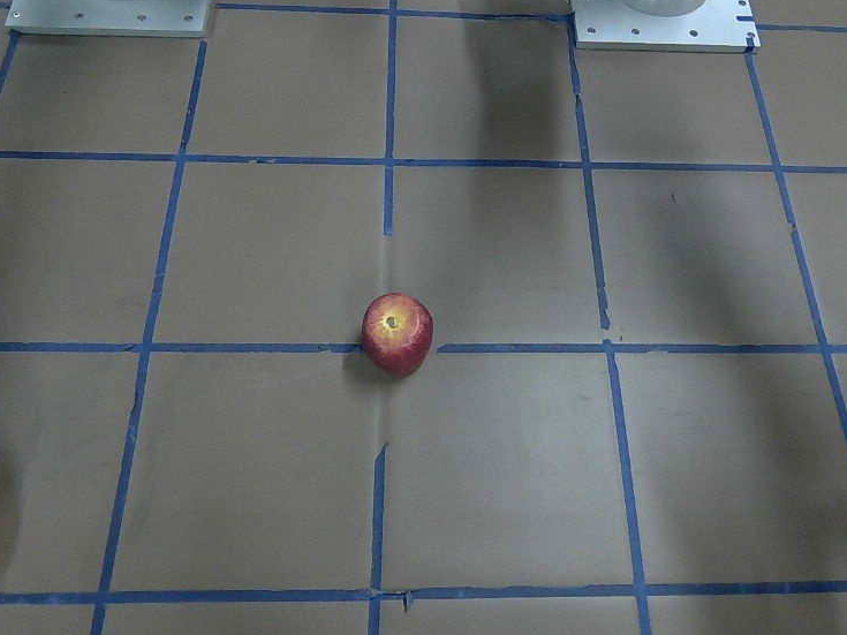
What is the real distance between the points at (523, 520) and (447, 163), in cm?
42.2
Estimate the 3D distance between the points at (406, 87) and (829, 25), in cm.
59.9
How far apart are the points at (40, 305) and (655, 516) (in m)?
0.673
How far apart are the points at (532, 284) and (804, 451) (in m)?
0.326
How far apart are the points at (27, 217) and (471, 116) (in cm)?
53.3
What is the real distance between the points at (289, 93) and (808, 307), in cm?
66.8
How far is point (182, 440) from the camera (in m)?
0.798
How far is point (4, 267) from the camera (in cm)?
87.6
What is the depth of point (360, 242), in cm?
91.4
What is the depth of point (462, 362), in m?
0.849
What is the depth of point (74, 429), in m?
0.796
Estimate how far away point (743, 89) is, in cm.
105.0
